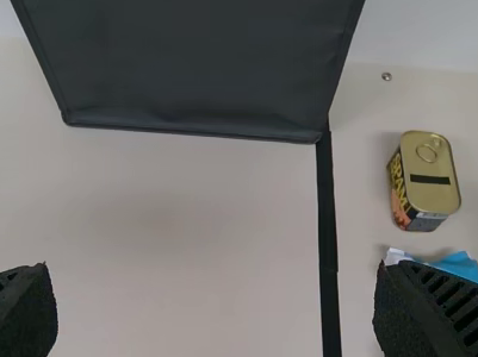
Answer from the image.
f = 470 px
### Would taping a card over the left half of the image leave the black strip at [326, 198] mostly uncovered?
Yes

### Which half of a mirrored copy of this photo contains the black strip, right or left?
Left

